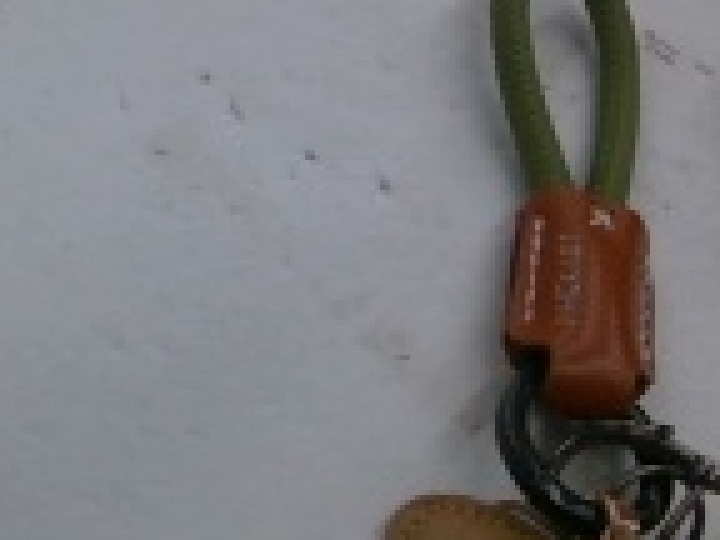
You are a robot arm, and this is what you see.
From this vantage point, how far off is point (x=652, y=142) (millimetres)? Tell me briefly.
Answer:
Relative to the camera, point (x=652, y=142) sits at a depth of 217 mm.
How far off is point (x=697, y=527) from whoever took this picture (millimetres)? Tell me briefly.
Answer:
The z-distance from the camera to point (x=697, y=527) is 170 mm.
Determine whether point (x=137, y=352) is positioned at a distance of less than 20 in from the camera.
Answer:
Yes
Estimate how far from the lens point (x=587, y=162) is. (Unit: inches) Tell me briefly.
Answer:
The camera is separated from point (x=587, y=162) by 8.3 in.
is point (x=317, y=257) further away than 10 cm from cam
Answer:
Yes
